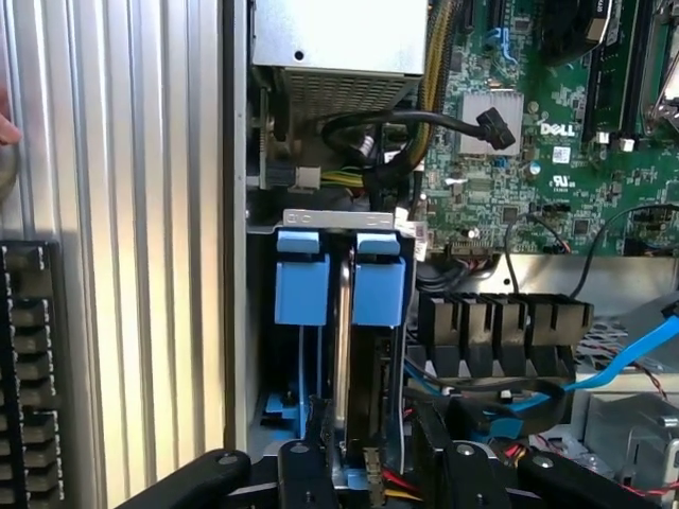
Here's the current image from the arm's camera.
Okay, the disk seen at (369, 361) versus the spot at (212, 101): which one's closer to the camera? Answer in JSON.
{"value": "disk seen at (369, 361)"}
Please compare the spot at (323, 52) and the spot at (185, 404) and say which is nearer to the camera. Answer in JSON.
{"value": "spot at (323, 52)"}
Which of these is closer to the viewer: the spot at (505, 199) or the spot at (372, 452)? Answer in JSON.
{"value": "spot at (372, 452)"}
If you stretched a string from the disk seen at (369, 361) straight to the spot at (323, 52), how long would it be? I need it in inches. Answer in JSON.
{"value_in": 4.9}
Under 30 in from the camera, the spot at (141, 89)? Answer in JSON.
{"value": true}
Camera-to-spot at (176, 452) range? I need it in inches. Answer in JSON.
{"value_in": 13.5}
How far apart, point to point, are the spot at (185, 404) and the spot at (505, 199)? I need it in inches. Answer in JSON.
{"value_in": 11.8}
